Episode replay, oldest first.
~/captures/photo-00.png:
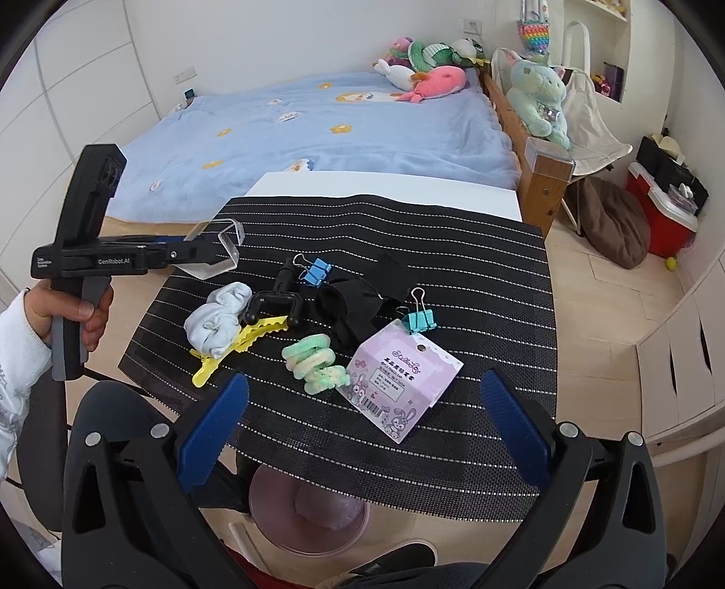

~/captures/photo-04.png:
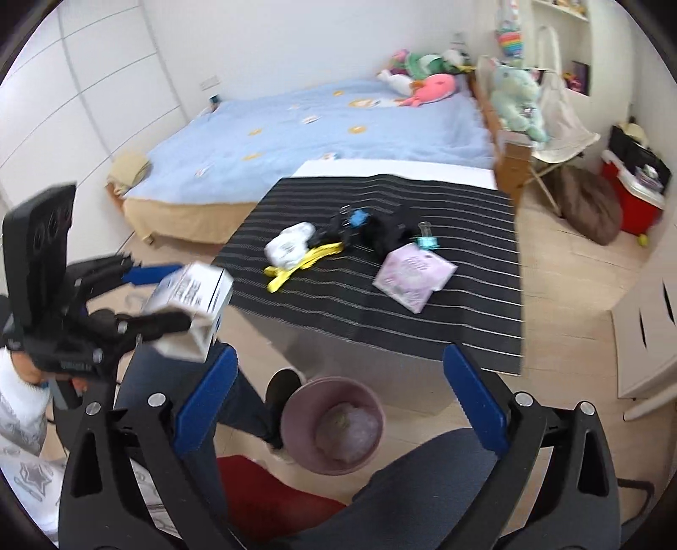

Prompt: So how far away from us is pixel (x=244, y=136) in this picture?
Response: 1.033 meters

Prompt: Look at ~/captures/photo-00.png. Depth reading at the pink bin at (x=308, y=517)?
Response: 0.445 meters

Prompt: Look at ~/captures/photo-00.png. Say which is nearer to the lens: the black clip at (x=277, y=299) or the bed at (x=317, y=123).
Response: The black clip

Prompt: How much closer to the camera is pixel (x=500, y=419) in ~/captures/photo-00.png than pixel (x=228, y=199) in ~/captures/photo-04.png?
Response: 0.662 meters

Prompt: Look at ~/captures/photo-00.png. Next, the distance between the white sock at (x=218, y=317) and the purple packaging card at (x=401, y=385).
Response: 0.152 meters

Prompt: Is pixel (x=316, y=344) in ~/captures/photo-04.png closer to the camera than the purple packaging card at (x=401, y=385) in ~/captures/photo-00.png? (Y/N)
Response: N

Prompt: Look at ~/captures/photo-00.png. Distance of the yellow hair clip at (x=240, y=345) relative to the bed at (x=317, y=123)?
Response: 0.781 meters

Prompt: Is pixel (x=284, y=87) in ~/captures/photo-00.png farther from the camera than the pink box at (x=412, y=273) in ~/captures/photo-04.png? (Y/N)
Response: Y

